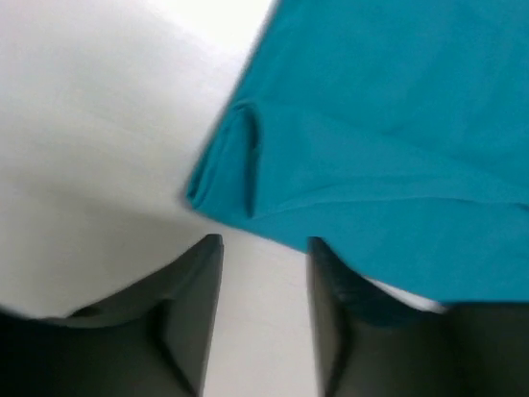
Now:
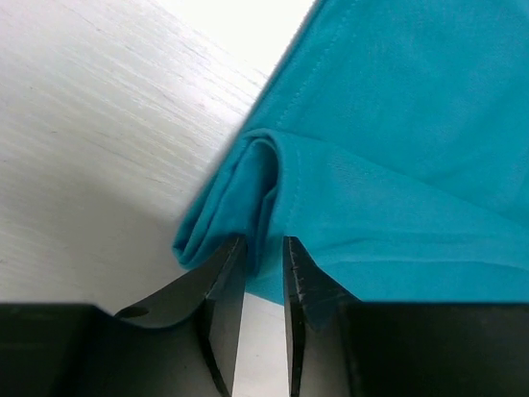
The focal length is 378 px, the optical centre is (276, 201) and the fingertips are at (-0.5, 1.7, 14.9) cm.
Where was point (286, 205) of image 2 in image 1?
[269, 160]
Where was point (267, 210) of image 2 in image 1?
[256, 163]
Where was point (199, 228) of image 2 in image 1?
[205, 180]
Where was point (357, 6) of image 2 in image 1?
out of view
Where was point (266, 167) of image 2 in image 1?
[252, 130]
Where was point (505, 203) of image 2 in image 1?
[453, 147]
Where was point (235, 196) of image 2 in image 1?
[230, 153]
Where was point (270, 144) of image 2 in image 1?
[252, 112]
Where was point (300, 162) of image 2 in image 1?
[278, 125]
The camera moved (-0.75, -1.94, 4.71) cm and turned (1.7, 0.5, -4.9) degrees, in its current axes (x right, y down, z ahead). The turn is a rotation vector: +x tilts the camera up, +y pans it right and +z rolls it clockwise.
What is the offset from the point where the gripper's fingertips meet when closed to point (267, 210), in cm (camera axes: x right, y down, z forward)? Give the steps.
Match in image 1: (256, 163)
Lens distortion: small
With the camera's turn undone = (256, 163) rotated by (-1.7, -0.5, 4.9) degrees = (256, 173)
Disparity in y = 173 - 210 = -37 px
Pixels from centre = 173 - 201 = -28 px
Depth = (focal length × move down - pixels from centre × move ahead) / disparity = (378 × (-1.94) - (-28) × 4.71) / (-37) = (-733.32 - (-131.88)) / (-37) = -601.44 / (-37) = 16.3 cm
Right of the camera = (x - centre x) × depth / focal length = (267 - 276) × 16.3 / 378 = -0.4 cm
Down from the camera = (y - centre y) × depth / focal length = (210 - 201) × 16.3 / 378 = 0.4 cm
From the fingertips = (right, down, depth) - fingertips = (-0.4, 0.4, 16.3) - (-0.5, 1.7, 14.9) = (0.1, -1.3, 1.4) cm
Between the fingers? no
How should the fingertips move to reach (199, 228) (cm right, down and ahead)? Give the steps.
Match in image 1: (205, 180)
Lens distortion: small
With the camera's turn undone = (205, 180) rotated by (-1.7, -0.5, 4.9) degrees = (203, 185)
Disparity in y = 185 - 228 = -43 px
Pixels from centre = 185 - 201 = -16 px
Depth = (focal length × move down - pixels from centre × move ahead) / disparity = (378 × (-1.94) - (-16) × 4.71) / (-43) = (-733.32 - (-75.36)) / (-43) = -657.96 / (-43) = 15.3 cm
Right of the camera = (x - centre x) × depth / focal length = (199 - 276) × 15.3 / 378 = -3.1 cm
Down from the camera = (y - centre y) × depth / focal length = (228 - 201) × 15.3 / 378 = 1.1 cm
From the fingertips = (right, down, depth) - fingertips = (-3.1, 1.1, 15.3) - (-0.5, 1.7, 14.9) = (-2.6, -0.6, 0.4) cm
Between the fingers? maybe
